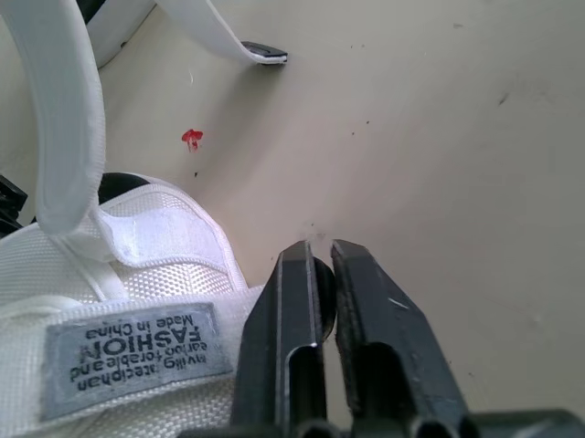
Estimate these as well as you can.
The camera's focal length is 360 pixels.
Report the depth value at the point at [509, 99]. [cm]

12.0 centimetres

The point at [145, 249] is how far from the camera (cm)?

10.9 centimetres

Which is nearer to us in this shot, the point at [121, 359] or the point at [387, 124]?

the point at [121, 359]

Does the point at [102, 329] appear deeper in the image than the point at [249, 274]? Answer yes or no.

no

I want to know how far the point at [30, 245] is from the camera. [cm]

11.2 centimetres

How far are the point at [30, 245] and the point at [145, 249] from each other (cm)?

3.9 centimetres

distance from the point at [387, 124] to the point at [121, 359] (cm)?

11.6 centimetres

